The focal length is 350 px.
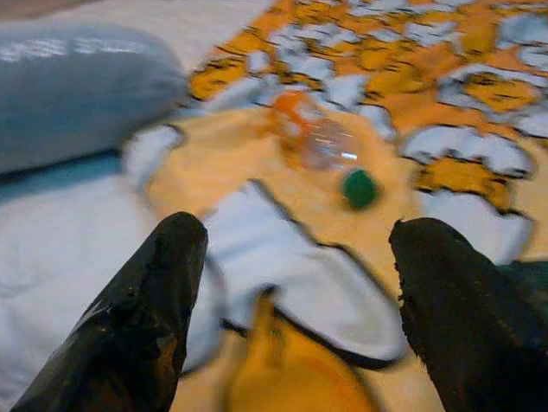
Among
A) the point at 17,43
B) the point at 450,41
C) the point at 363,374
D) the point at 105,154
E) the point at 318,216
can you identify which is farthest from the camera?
the point at 450,41

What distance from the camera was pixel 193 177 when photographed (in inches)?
12.42

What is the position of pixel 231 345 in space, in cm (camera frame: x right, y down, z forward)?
(-2.6, 8.4, 21.2)

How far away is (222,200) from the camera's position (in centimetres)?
27.7

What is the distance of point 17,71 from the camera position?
13.95 inches

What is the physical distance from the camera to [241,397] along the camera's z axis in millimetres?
196

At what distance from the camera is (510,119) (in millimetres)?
456

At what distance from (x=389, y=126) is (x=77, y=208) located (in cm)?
38.9

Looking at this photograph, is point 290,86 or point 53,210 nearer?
point 53,210

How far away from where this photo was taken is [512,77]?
0.554 metres

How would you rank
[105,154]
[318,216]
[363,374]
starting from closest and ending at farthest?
[363,374] → [318,216] → [105,154]

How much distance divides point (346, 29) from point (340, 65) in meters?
0.212

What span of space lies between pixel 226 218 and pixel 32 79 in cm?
27.3

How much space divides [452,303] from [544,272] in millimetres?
278

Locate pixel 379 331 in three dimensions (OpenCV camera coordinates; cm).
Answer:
(5.5, 6.6, 18.5)

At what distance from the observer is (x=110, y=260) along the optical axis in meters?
0.336

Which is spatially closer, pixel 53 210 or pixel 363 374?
pixel 363 374

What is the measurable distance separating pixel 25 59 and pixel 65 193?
0.147 metres

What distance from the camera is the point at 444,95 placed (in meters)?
0.516

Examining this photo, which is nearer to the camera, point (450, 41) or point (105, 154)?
point (105, 154)

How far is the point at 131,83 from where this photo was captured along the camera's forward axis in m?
0.379

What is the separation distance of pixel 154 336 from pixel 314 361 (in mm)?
139

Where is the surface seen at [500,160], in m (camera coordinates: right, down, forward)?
(0.249, -0.050, 0.383)
